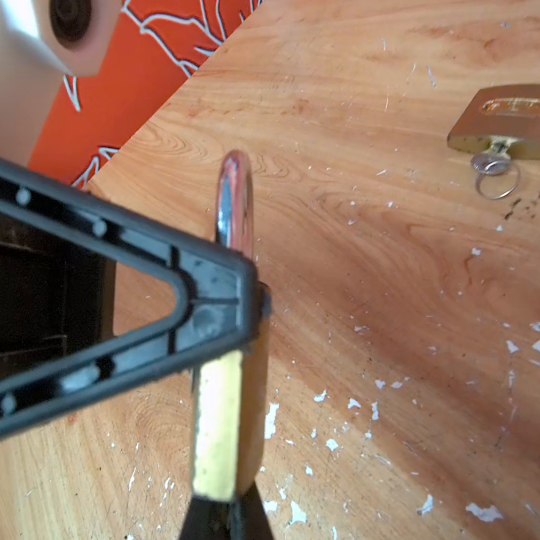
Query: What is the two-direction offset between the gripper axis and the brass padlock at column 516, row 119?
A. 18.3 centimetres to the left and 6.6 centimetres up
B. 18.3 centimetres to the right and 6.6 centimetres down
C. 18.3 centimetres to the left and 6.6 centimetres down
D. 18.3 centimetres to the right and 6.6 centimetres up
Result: D
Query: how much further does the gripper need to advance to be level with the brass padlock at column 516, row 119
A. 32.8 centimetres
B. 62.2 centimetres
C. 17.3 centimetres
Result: C
